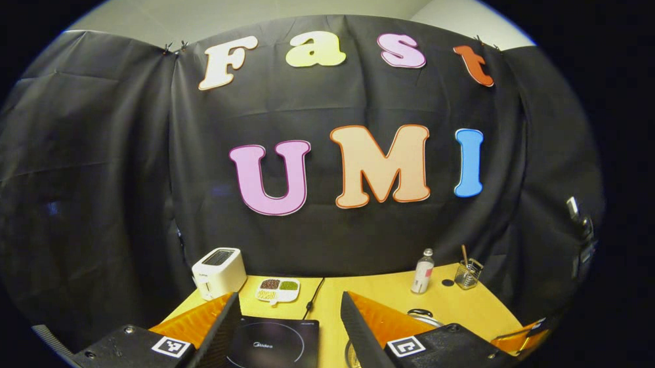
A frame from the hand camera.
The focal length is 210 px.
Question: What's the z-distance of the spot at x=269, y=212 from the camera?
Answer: approx. 73 centimeters

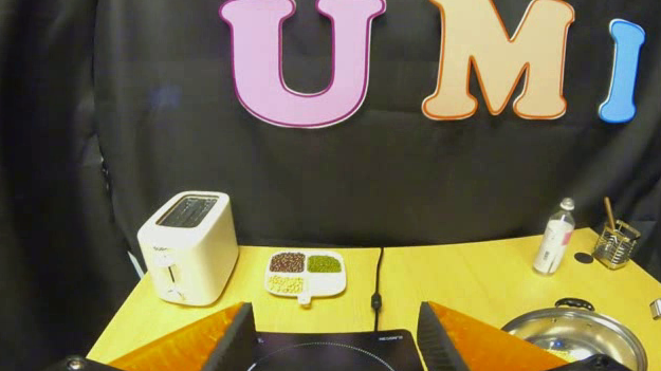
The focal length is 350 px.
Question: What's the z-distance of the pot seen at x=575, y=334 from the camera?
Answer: approx. 35 centimeters

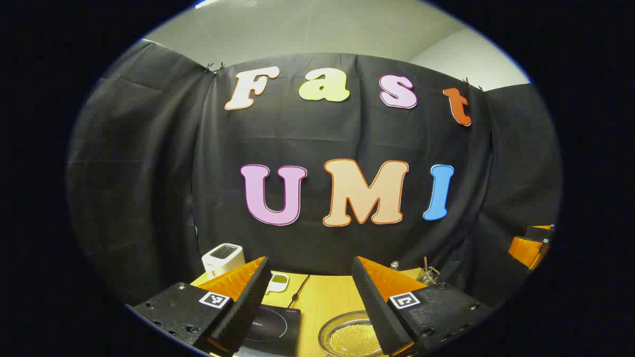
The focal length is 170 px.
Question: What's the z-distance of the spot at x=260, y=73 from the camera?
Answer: approx. 69 centimeters

